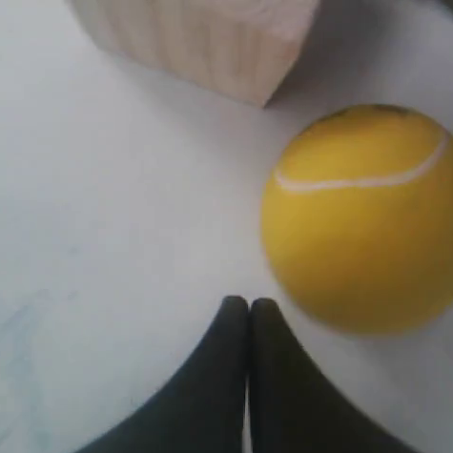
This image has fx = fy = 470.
(1) How much higher or lower than the tool line is the yellow tennis ball near (x=375, y=219), as seen by the wrist camera?
1: 1.2 inches down
2: 1.2 inches up
Solution: 2
